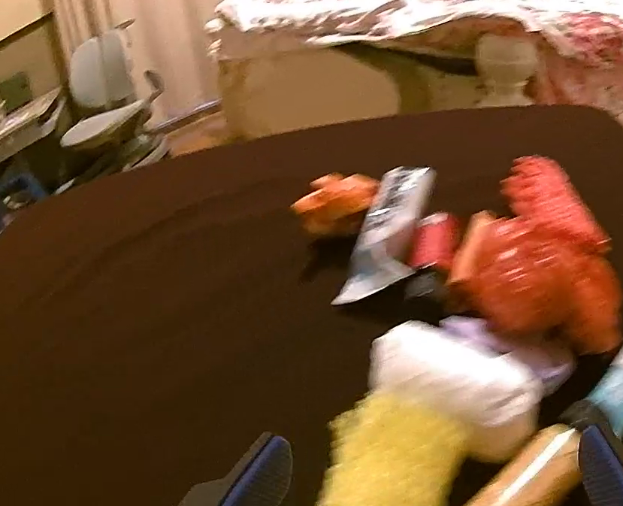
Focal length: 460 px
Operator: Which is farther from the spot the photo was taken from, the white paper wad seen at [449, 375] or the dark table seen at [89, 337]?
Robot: the dark table
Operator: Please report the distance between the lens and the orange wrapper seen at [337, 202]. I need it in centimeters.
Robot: Around 27.6cm.
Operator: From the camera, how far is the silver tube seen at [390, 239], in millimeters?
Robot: Estimated at 249mm.
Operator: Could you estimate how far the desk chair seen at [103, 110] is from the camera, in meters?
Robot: Approximately 2.268m.
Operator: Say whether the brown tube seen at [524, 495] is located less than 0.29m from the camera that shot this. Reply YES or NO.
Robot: YES
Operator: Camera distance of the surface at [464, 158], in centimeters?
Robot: I'd estimate 35.4cm.
